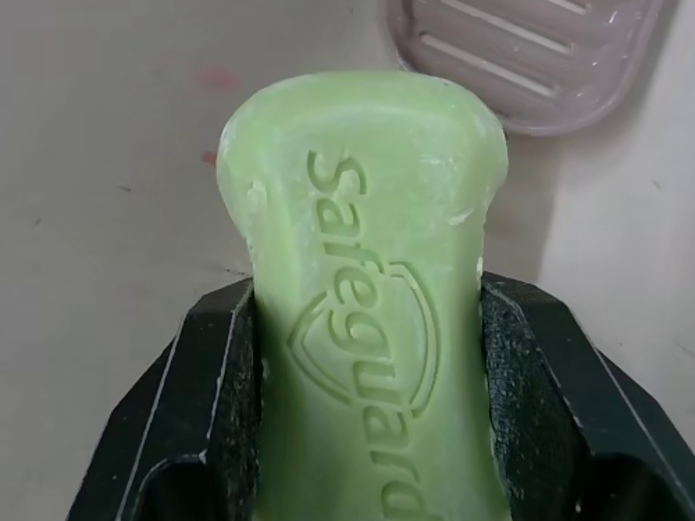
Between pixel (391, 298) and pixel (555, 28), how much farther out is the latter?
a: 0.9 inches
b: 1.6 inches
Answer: b
